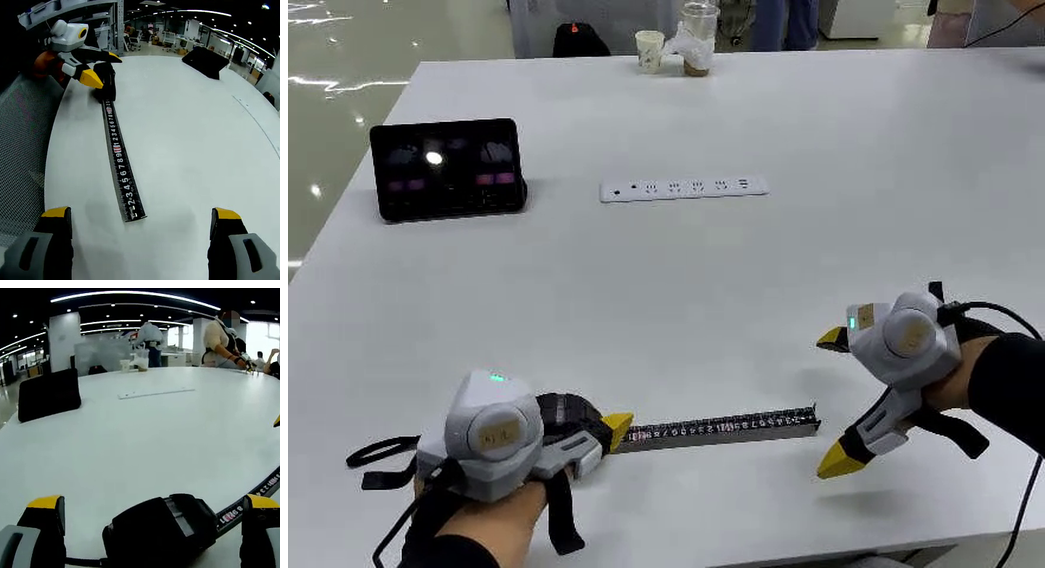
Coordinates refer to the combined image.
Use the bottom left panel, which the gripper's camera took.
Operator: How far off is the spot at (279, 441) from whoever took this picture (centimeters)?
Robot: 25.1 centimeters
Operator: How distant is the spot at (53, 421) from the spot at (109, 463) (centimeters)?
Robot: 26.3 centimeters
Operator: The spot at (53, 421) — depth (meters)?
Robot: 0.397 meters
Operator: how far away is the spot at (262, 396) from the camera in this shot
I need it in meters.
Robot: 0.536 meters
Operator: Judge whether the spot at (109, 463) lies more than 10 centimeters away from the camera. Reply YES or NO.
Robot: YES
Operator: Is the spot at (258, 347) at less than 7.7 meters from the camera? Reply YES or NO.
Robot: YES
